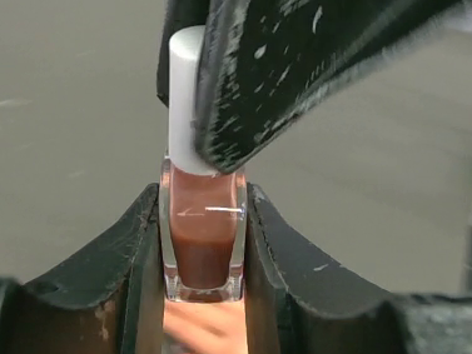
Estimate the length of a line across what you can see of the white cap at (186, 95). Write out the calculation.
Real size: about 3.3 cm
Opposite edges: (180, 30), (194, 173)
Size in the image = sqrt((194 - 180)^2 + (173 - 30)^2) = 144 px
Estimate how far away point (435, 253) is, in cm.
46.1
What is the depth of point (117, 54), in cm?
61.6
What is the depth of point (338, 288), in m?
0.08
